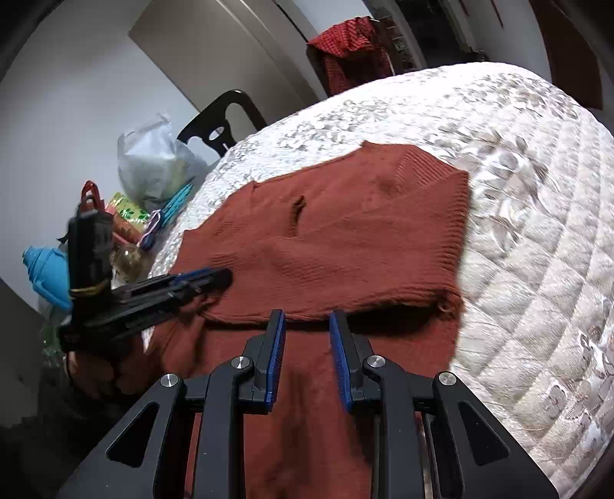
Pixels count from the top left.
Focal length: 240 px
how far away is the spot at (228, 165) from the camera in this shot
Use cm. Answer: 55.0 centimeters.
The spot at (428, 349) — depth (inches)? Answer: 4.0 inches.
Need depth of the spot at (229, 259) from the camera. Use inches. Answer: 9.0 inches.
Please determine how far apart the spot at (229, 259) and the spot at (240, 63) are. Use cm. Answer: 109.0 centimeters.
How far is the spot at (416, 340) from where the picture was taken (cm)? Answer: 10.9 centimeters.
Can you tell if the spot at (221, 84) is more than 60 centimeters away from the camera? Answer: Yes.
